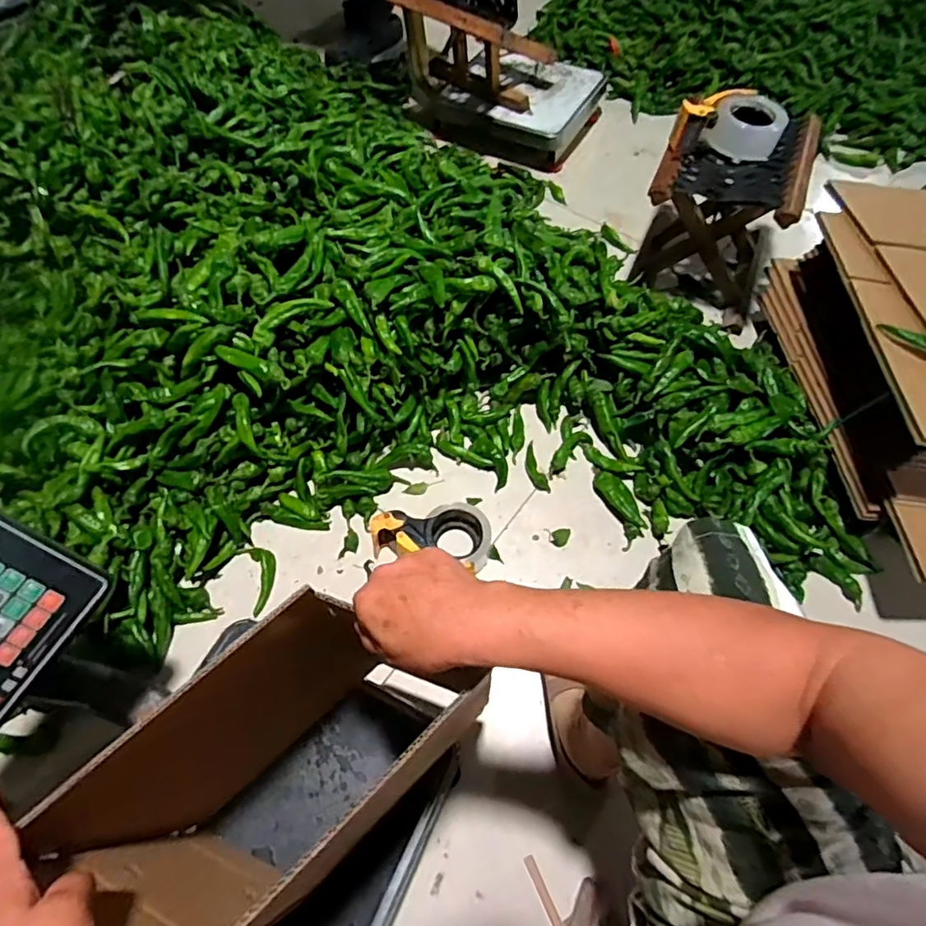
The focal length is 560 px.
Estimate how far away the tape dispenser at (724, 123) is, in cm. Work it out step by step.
Endpoints: (677, 117), (783, 134)
Real size ≈ 17.7 cm
Size in pixels = sqrt((783 - 677)^2 + (134 - 117)^2) = 107 px
Depth = focal length * real size / size in pixels = 560 * 17.7 / 107 = 92.6 cm
